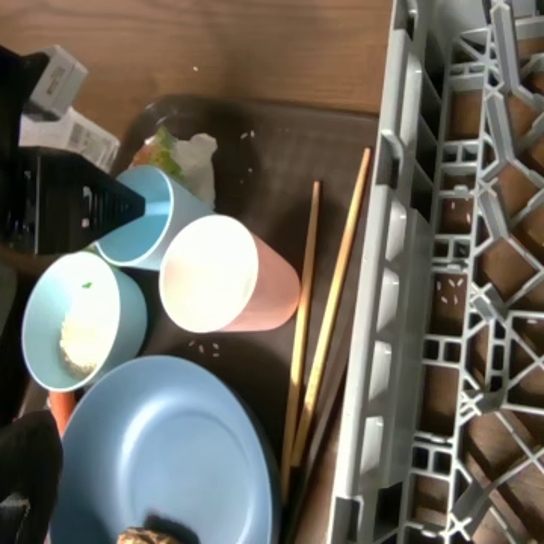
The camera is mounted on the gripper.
Comparing the grey rack at pixel <454, 40> with the pink cup at pixel <228, 280>, the object farther away from the gripper's fingertips is the grey rack.
The light blue cup at pixel <135, 247>, as compared with the grey rack at pixel <454, 40>, is found further to the left in the image.
The way the light blue cup at pixel <135, 247> must go, vertically in the frame, to land at the grey rack at pixel <454, 40> is up.
